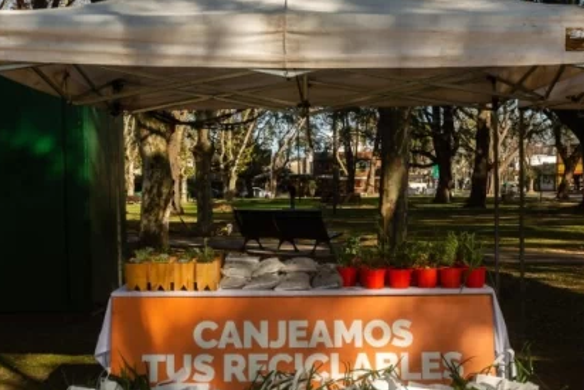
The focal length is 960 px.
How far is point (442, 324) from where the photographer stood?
6.26m

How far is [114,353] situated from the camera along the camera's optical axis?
6228mm

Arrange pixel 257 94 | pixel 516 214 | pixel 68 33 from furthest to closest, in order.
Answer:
pixel 516 214 > pixel 257 94 > pixel 68 33

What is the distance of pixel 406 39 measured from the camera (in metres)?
5.32

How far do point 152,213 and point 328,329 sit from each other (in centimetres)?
652

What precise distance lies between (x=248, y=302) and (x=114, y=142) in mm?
5695

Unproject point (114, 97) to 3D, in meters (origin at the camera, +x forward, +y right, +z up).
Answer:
(7.27, -1.33, 0.73)

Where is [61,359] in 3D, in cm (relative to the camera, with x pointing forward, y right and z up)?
(842, -202, -144)

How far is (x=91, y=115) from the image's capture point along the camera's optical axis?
409 inches

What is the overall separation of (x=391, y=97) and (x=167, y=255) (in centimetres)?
233

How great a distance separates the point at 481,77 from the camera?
7.28 m

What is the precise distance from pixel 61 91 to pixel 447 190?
4765 centimetres

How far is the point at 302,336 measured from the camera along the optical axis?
247 inches

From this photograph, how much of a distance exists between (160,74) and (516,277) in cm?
833

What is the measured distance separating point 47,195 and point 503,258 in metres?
8.96

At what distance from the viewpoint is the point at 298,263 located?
22.9 feet

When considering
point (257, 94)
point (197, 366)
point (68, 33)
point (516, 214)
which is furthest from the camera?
point (516, 214)

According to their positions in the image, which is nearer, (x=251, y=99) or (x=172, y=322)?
(x=172, y=322)

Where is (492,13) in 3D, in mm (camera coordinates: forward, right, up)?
(5412, 1120, 1012)

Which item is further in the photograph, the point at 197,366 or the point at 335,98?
the point at 335,98

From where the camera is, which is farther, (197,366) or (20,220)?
(20,220)

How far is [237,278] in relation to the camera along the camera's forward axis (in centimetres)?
651

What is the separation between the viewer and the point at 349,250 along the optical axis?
6.63m
